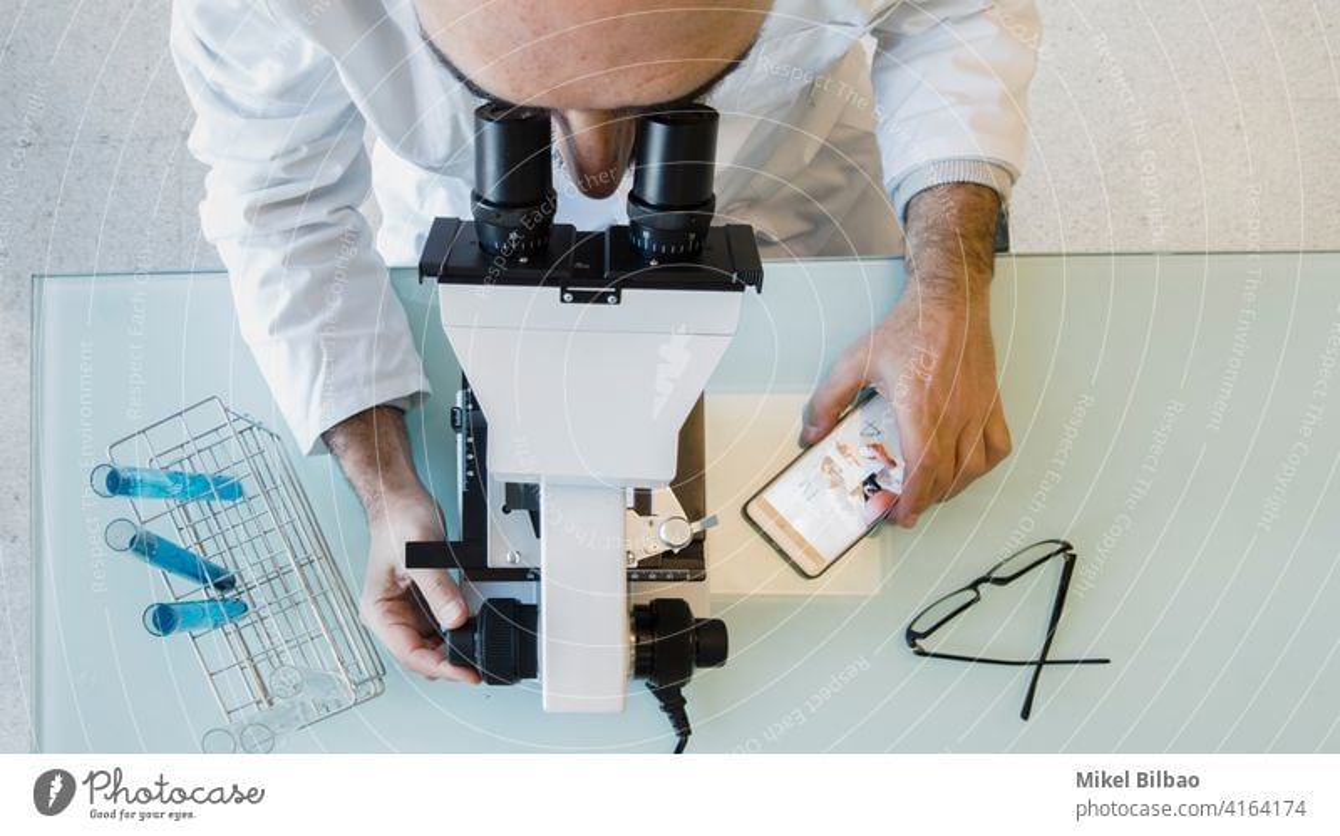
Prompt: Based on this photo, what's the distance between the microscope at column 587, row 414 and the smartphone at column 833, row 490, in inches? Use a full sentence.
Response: The microscope at column 587, row 414 and the smartphone at column 833, row 490 sit about 12 inches from each other.

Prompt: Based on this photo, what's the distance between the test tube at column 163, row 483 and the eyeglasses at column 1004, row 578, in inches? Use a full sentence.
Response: The test tube at column 163, row 483 and the eyeglasses at column 1004, row 578 sit about 23 inches from each other.

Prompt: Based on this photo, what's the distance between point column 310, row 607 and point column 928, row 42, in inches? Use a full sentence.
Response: Point column 310, row 607 and point column 928, row 42 sit about 24 inches from each other.

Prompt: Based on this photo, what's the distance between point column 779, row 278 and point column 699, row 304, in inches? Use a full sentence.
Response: Point column 779, row 278 and point column 699, row 304 sit about 13 inches from each other.

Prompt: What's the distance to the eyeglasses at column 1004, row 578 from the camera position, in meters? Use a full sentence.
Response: Looking through the camera, the eyeglasses at column 1004, row 578 is about 1.05 meters away.

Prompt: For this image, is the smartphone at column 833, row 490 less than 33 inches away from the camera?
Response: no

